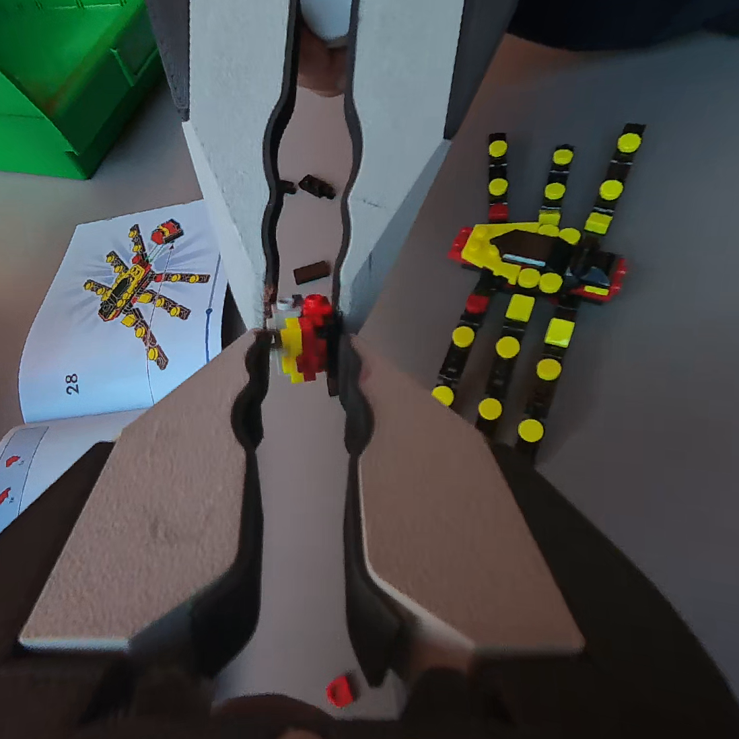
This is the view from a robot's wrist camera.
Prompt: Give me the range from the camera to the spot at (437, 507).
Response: 3.3 in

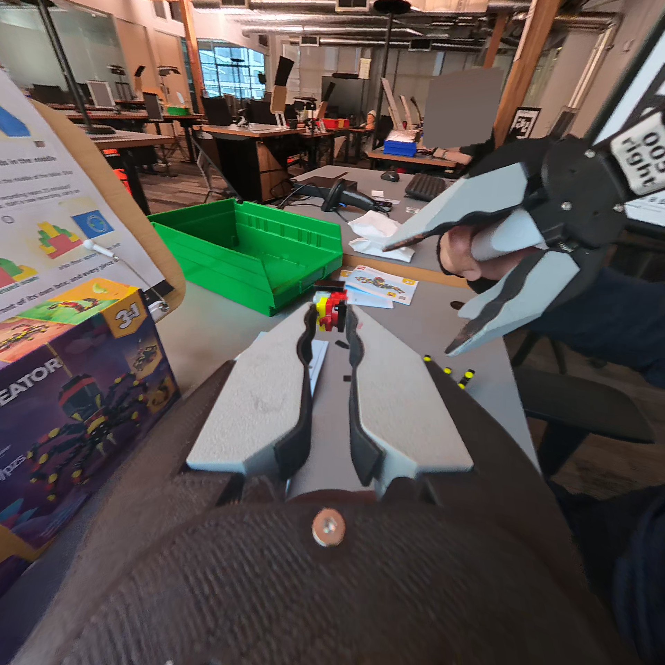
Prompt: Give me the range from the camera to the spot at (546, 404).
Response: 15.8 in

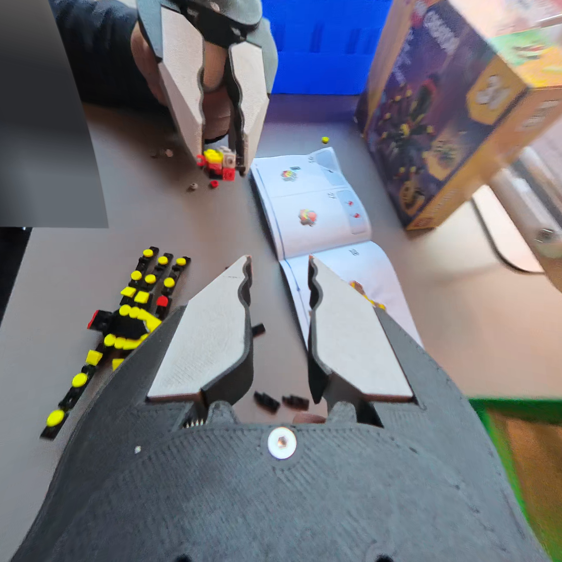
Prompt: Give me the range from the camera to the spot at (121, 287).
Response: 8.5 in

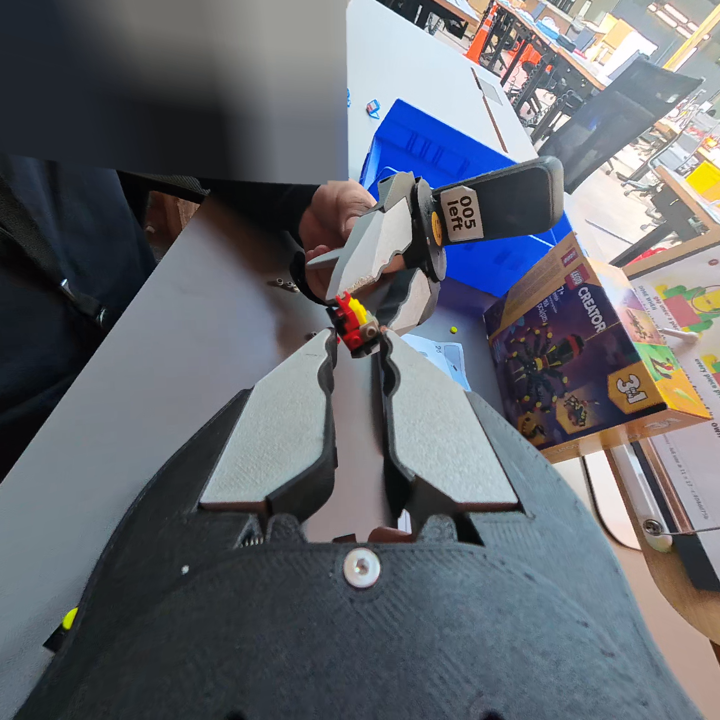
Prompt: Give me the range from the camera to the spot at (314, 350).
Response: 4.5 in

